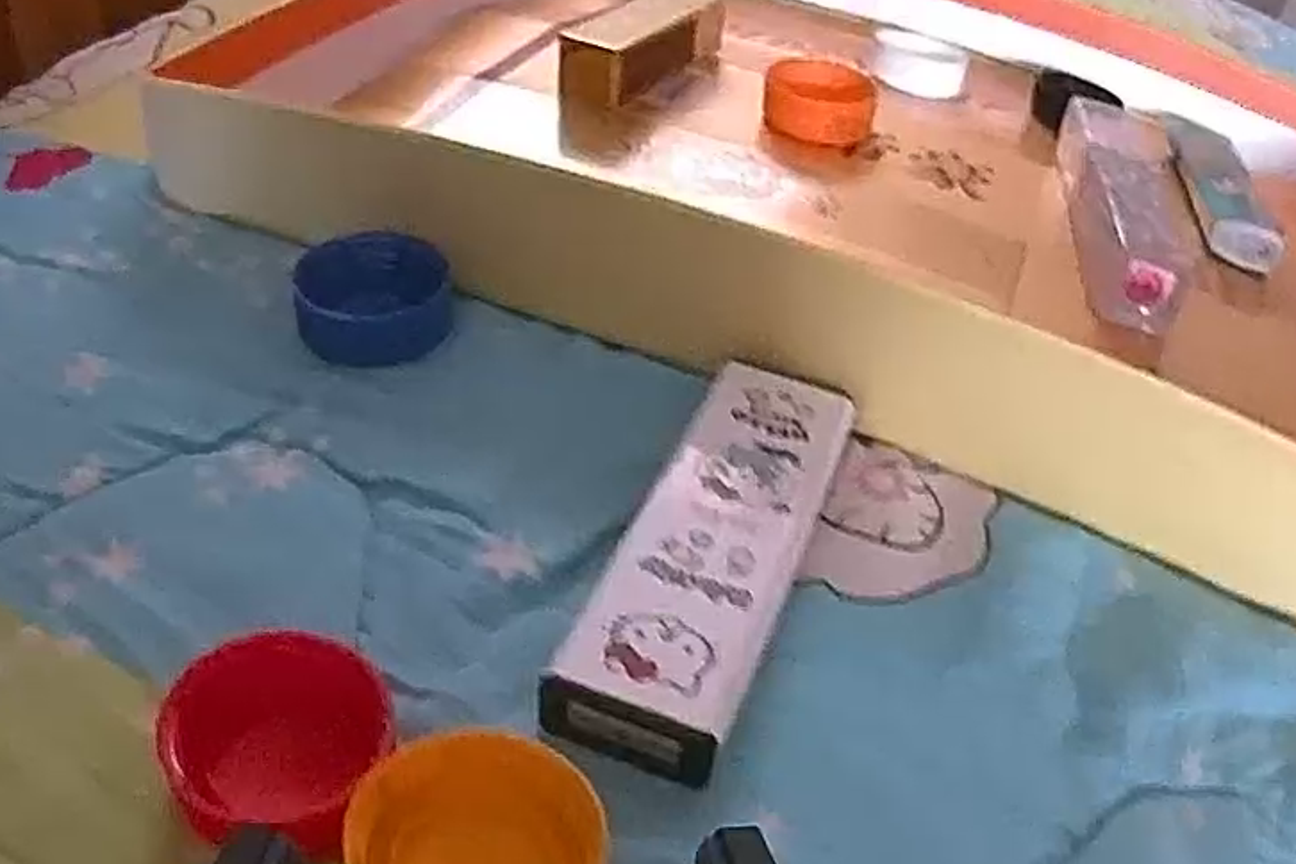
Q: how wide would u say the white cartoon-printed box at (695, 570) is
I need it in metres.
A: 0.025 m
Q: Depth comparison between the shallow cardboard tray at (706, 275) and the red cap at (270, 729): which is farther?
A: the shallow cardboard tray
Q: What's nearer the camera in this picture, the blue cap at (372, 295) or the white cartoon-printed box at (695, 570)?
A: the white cartoon-printed box
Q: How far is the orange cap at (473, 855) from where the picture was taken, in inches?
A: 5.0 in
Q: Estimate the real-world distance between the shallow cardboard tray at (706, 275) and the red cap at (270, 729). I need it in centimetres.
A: 10.6 cm
